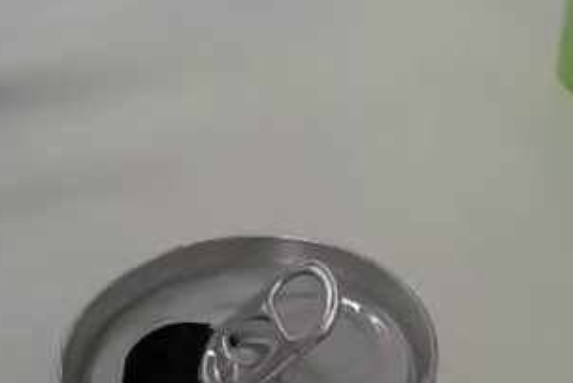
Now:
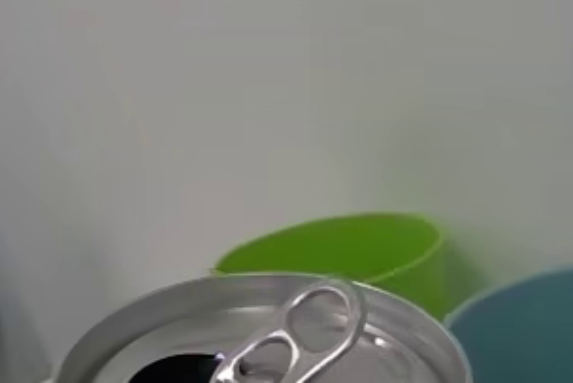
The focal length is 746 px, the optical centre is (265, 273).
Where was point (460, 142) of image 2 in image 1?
out of view
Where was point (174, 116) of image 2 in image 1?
out of view
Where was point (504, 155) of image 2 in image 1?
out of view
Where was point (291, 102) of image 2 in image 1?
out of view
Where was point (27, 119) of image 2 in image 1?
out of view
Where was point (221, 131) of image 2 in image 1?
out of view
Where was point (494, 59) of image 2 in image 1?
out of view
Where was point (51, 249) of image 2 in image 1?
out of view
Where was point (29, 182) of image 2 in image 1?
out of view
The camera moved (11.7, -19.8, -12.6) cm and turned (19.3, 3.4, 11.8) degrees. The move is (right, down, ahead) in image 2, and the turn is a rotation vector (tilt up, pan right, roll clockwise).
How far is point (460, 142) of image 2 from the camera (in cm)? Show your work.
Same point in image 1: out of view, so can't triangulate
Depth by eye: about 50.4 cm
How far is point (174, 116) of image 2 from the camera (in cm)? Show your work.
Same point in image 1: out of view, so can't triangulate
Depth by eye: about 77.7 cm
